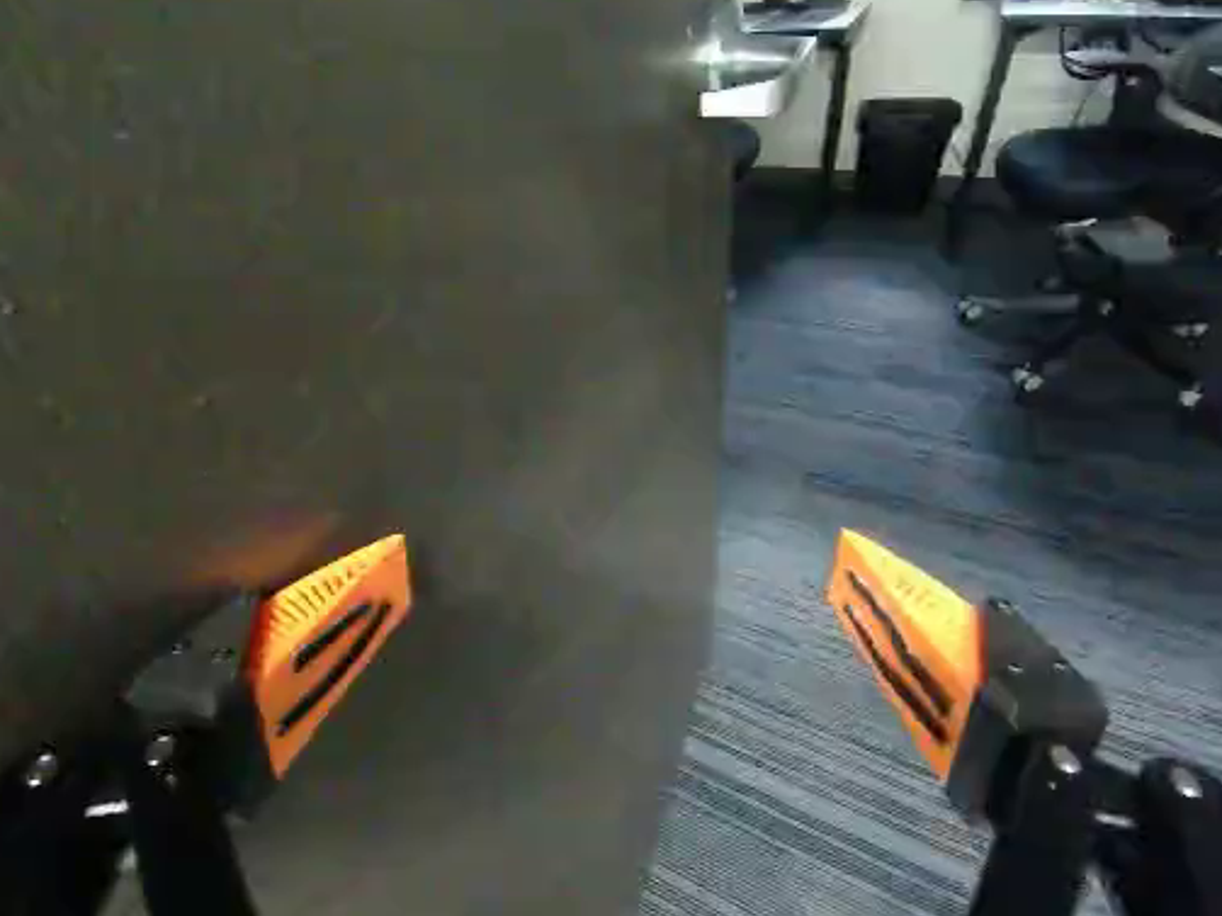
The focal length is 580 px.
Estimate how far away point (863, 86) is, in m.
2.387
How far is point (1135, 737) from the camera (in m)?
0.907
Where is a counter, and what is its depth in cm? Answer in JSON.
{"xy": [1113, 10], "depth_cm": 162.5}
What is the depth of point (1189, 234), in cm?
125.3
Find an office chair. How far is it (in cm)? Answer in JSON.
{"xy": [1094, 173], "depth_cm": 129.4}
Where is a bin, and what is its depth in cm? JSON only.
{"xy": [907, 146], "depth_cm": 224.4}
